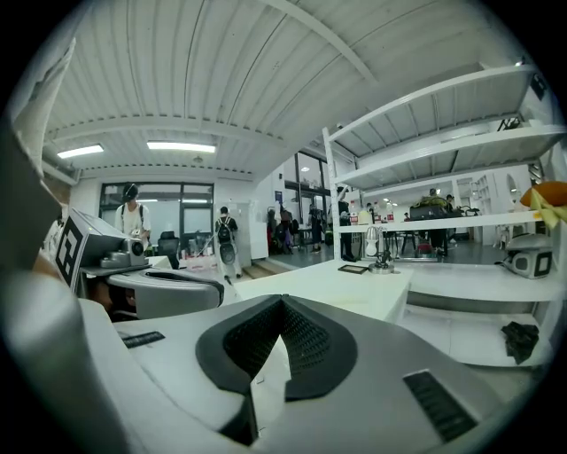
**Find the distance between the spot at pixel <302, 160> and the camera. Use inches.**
about 206.4 inches

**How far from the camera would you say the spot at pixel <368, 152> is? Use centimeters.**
about 123.1 centimeters

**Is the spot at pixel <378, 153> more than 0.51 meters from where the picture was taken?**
yes

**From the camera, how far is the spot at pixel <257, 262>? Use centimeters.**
about 359.8 centimeters

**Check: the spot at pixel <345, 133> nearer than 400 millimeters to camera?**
no

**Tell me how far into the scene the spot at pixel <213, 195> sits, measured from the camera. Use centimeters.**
about 349.8 centimeters

